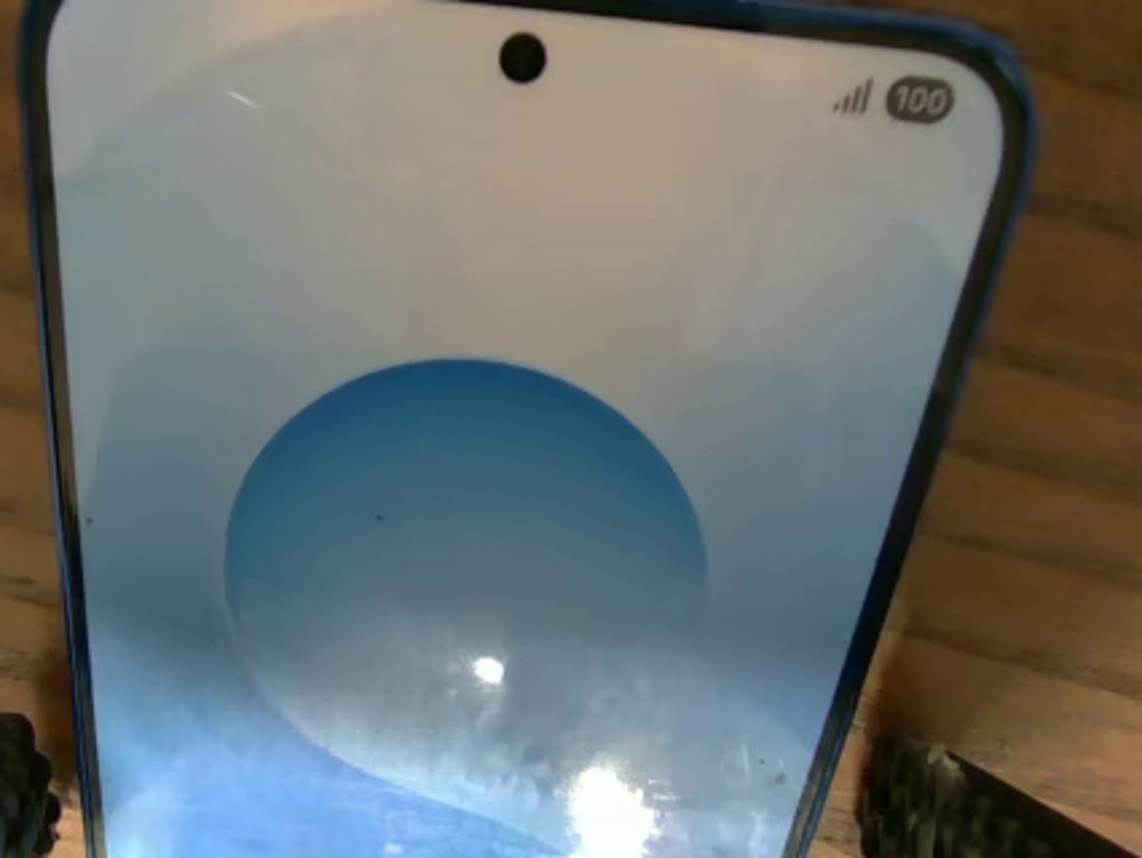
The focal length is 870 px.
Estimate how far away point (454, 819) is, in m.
0.089
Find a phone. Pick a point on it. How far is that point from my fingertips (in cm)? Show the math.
Where the fingertips would meet: pixel (457, 791), depth: about 9.5 cm
Phone: pixel (521, 269), depth: about 6.8 cm
Forward = object depth - fingertip depth = 6.8 - 9.5 = -2.7 cm
Right of the fingertips: about 0.5 cm
Down from the fingertips: about -5.0 cm
Total distance = sqrt(forward^2 + right^2 + down^2) = sqrt((-2.7)^2 + 0.5^2 + (-5.0)^2) = 5.7 cm
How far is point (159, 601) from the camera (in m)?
0.081
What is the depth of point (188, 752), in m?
0.088
